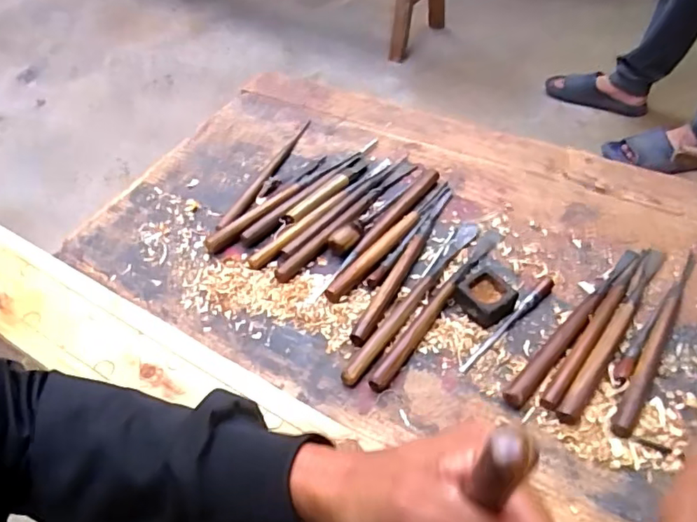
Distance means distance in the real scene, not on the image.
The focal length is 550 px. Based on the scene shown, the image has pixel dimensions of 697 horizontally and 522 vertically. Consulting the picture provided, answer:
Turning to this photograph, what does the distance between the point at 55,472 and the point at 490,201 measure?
557mm

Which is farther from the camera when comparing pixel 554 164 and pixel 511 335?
pixel 554 164

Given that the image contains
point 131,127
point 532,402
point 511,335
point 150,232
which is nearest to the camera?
point 532,402

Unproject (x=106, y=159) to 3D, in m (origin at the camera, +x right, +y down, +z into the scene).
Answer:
(-0.673, -0.282, 1.505)

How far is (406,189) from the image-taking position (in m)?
0.716

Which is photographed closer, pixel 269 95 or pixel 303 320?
pixel 303 320

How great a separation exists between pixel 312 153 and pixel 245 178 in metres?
0.106

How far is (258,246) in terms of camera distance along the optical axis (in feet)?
2.137

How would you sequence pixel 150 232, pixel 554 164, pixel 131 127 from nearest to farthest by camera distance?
1. pixel 150 232
2. pixel 554 164
3. pixel 131 127

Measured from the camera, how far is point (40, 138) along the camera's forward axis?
1.627 m

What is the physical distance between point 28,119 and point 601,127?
68.66 inches

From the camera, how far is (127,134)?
1.584 m

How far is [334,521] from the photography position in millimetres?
271

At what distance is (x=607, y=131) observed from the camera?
64.94 inches

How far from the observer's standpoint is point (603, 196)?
27.99 inches

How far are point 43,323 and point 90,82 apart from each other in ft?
4.861

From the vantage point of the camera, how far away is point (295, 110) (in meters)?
0.848

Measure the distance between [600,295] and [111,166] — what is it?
130.7cm

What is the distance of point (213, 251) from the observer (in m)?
0.653

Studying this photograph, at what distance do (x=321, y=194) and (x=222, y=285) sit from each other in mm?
179

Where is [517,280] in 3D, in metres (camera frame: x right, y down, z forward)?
(0.182, 0.021, 0.613)

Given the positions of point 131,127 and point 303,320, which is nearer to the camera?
point 303,320

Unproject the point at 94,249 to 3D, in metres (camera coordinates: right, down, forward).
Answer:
(-0.312, -0.014, 0.662)
